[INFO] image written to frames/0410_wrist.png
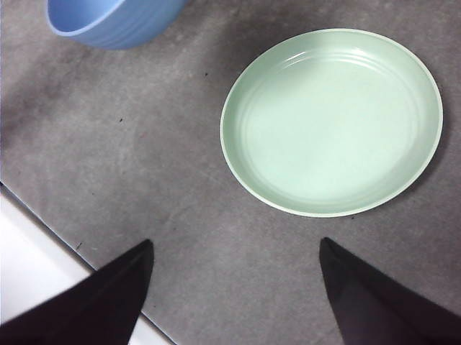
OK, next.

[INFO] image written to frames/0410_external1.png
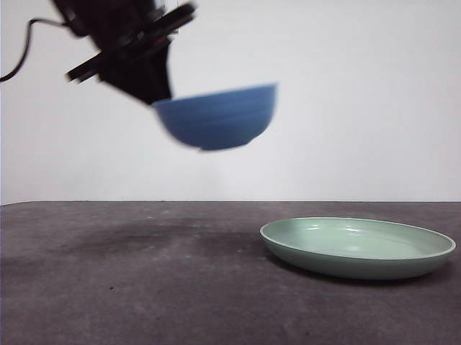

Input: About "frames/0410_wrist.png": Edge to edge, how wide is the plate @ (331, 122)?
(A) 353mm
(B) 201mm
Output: B
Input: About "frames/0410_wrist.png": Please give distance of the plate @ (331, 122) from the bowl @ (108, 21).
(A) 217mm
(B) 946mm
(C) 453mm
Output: A
